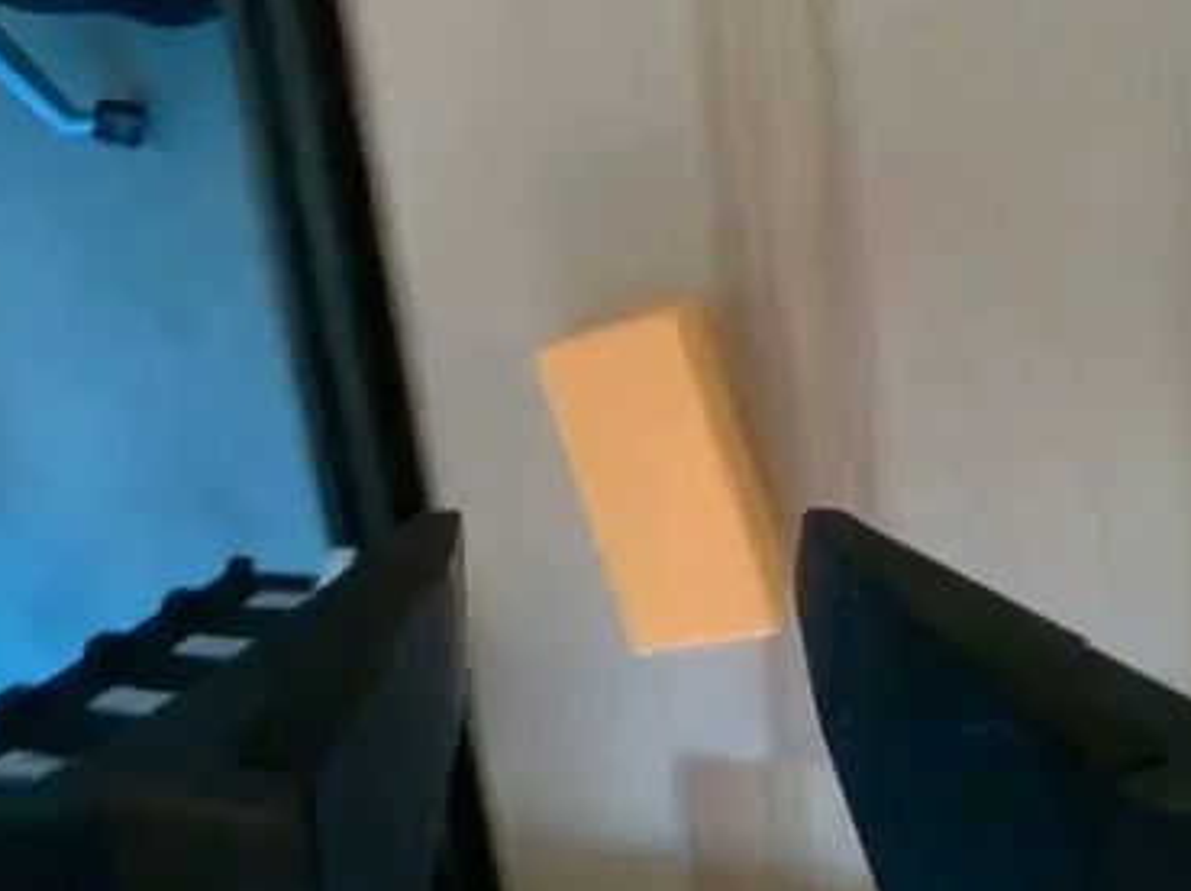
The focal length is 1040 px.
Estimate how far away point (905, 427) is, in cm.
18.3
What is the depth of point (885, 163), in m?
0.173
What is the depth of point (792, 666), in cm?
20.4
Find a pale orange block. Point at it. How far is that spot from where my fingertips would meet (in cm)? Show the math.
Where the fingertips would meet: at (646, 552), depth ≈ 10.9 cm
Pale orange block: at (631, 376), depth ≈ 19.6 cm
Ahead = object depth − fingertip depth = 19.6 − 10.9 = 8.7 cm
Right of the fingertips ≈ 0.6 cm
Down from the fingertips ≈ -1.8 cm
Distance = √(ahead² + right² + down²) = √(8.7² + 0.6² + (-1.8)²) = 8.9 cm
